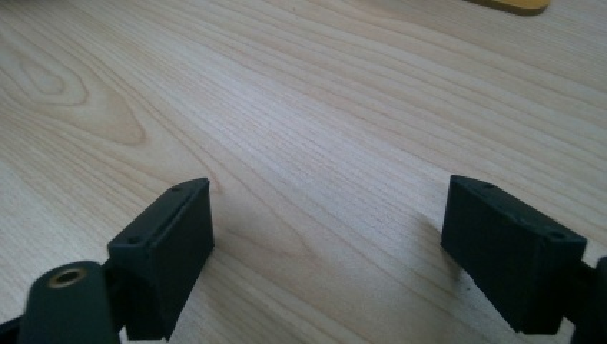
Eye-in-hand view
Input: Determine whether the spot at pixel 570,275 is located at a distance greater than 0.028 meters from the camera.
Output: Yes.
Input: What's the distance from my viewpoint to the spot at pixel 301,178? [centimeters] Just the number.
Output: 11.4
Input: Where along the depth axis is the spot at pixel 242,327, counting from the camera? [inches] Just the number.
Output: 3.6
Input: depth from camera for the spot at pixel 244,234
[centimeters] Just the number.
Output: 10.4
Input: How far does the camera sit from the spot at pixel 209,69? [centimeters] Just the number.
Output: 14.2
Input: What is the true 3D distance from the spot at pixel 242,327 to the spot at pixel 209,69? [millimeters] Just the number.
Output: 109
